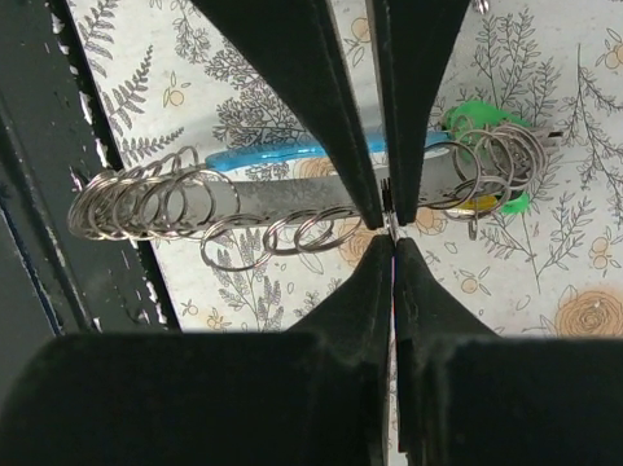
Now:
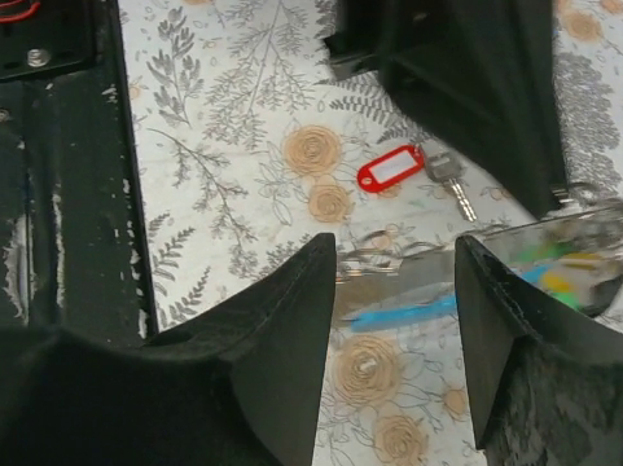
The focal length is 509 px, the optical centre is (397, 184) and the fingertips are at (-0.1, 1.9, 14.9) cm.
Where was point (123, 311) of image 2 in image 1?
[61, 91]
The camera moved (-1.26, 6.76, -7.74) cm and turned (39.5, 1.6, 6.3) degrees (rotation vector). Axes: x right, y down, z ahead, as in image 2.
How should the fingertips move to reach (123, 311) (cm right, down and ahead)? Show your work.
Same point in image 1: (61, 91)
Lens distortion: small
With the camera's turn undone = (61, 91) rotated by (-39.5, -1.6, -6.3) degrees = (-3, 519)
Shift in y = 519 − 311 = 208 px
Pixels from centre = 519 − 184 = 335 px
Depth = (focal length × move down − pixels from centre × move ahead) / shift = (509 × 6.76 − 335 × (-7.74)) / 208 = (3440.84 − (-2592.9)) / 208 = 6033.74 / 208 = 29.0 cm
Right of the camera ≈ -15.8 cm
Down from the camera ≈ 7.3 cm
Offset = (right, down, depth) − fingertips = (-15.8, 7.3, 29.0) − (-0.1, 1.9, 14.9) = (-15.7, 5.4, 14.1) cm
If I closed now, would that point be between the fingertips? no
